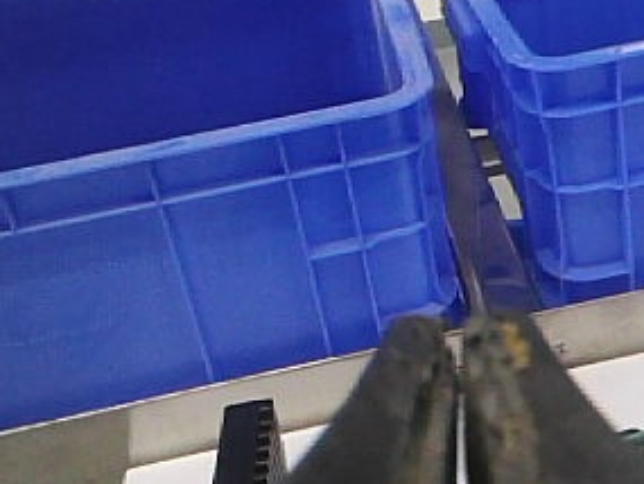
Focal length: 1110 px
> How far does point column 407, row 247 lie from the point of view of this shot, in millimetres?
590 millimetres.
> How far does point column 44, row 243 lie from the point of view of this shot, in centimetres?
57.1 centimetres.
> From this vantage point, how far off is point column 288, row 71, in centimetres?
I'd estimate 84.7 centimetres.
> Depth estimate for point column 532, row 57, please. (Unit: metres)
The depth is 0.550 metres.
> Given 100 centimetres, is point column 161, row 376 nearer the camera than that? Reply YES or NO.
YES
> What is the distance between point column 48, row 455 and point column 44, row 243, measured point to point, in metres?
0.127 metres
